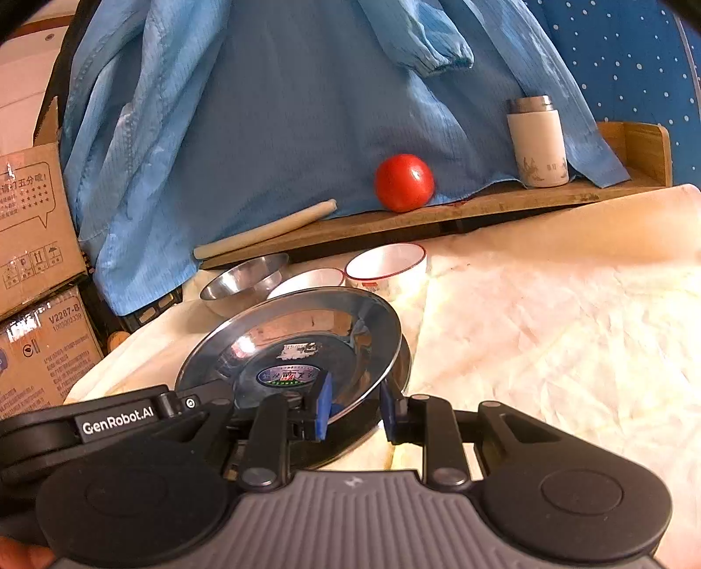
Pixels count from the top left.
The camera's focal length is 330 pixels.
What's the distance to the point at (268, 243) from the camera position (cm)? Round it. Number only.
44
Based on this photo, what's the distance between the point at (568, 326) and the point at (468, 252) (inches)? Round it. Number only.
7
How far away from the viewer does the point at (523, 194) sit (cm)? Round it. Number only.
31
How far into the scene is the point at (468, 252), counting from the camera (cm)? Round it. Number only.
36
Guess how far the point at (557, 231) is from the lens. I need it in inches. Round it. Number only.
12
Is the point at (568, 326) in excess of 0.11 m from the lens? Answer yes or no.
yes
